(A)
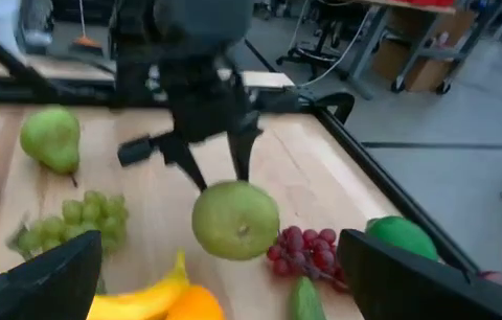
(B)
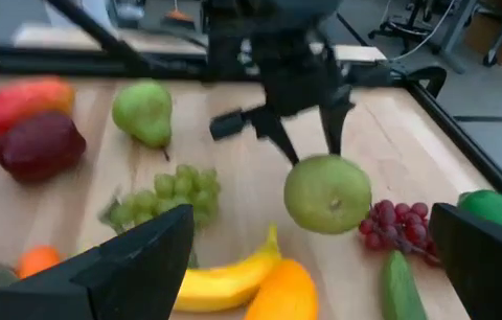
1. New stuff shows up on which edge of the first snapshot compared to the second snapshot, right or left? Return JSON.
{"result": "right"}
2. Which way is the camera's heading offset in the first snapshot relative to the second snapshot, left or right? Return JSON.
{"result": "right"}
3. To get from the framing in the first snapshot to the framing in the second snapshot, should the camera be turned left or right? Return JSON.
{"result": "left"}
